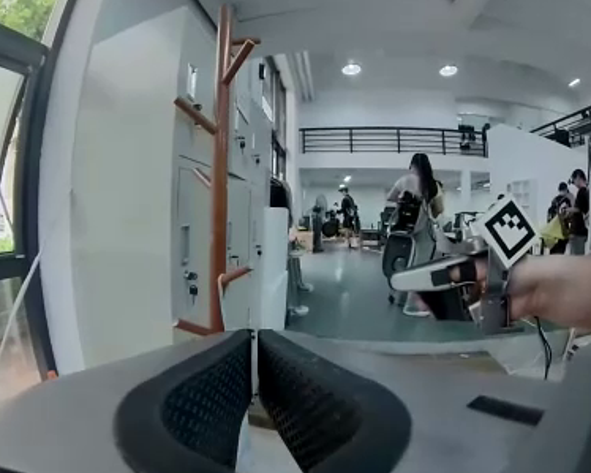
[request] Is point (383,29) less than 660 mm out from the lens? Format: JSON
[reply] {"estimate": false}
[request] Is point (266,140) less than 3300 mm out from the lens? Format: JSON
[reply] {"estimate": true}
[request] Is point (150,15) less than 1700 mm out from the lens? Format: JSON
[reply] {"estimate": true}
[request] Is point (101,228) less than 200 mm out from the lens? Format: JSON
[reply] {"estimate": false}
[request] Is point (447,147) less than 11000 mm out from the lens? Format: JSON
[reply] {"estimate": true}
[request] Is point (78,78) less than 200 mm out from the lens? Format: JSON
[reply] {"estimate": false}
